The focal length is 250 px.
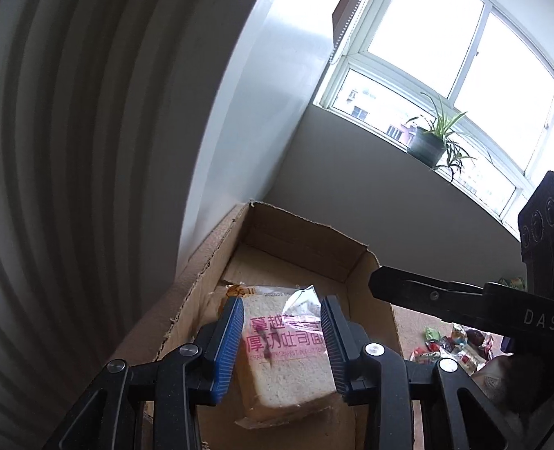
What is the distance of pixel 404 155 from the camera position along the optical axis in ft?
2.391

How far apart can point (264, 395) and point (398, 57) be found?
1.713 metres

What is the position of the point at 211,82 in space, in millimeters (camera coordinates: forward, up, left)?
(141, 93, 43)

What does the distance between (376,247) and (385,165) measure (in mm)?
306

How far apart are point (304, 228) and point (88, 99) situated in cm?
28.0

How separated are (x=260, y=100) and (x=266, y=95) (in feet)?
0.056

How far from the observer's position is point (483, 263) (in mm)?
806

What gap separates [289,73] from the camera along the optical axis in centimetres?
33.5

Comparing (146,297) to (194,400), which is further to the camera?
(146,297)

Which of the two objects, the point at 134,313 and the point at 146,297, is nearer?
the point at 146,297

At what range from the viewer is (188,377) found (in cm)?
6.7

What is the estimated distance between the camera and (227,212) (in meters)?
0.393

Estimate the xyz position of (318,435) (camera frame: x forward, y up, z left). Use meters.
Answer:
(0.142, -0.162, -0.031)

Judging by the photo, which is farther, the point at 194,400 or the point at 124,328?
the point at 124,328

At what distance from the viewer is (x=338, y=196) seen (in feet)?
2.751

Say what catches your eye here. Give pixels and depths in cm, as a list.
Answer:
- box (309, 227): 30.7 cm
- bread (288, 358): 16.2 cm
- potted plant (431, 146): 75.3 cm

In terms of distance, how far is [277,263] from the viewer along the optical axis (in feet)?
1.022

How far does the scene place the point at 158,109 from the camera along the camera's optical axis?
15.6cm
